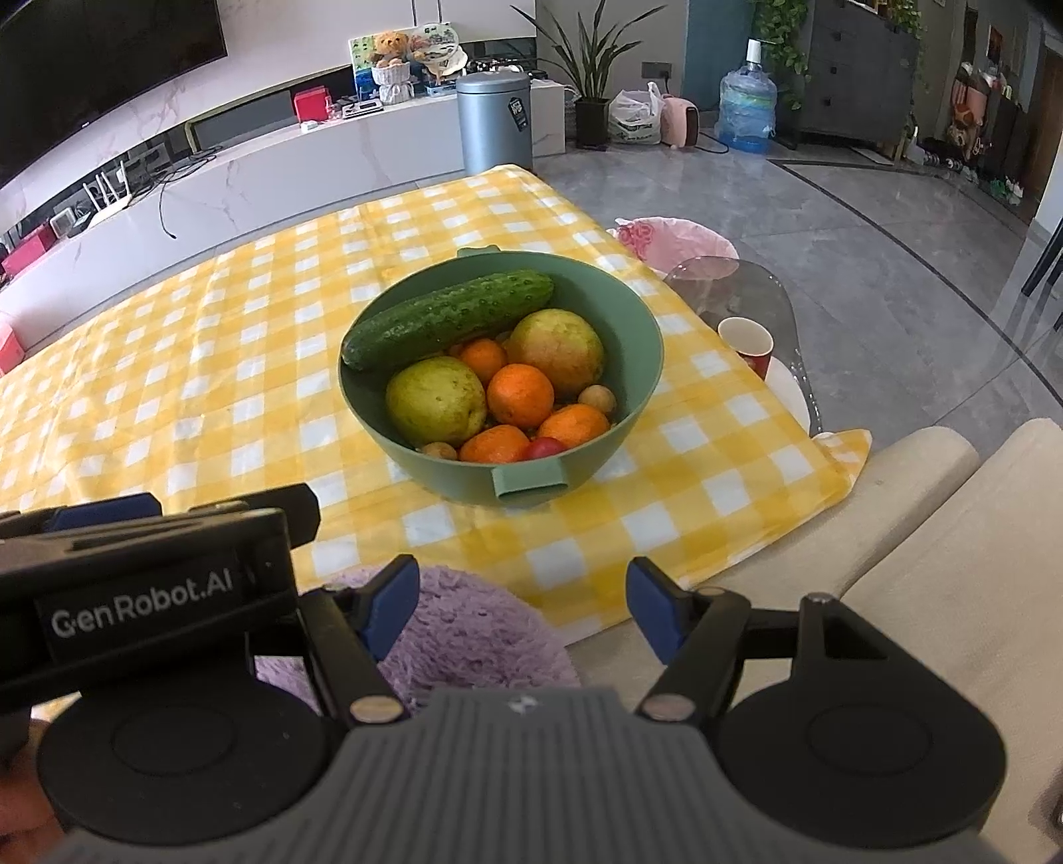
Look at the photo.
The large yellow-red fruit located at (559, 343): how wide? In inches, please. Just the number.
2.5

If you stretched a string from the red paper cup located at (751, 340) straight to the green bowl located at (588, 292), how long would it be? In inches, please. Just the number.
14.1

The red paper cup or the green bowl: which one is nearer the camera?
green bowl

